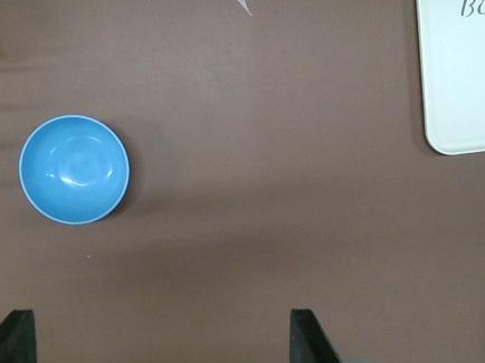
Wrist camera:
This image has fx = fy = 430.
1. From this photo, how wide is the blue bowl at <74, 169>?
Roughly 0.134 metres.
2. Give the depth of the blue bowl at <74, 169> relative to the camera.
Estimated at 0.562 metres.
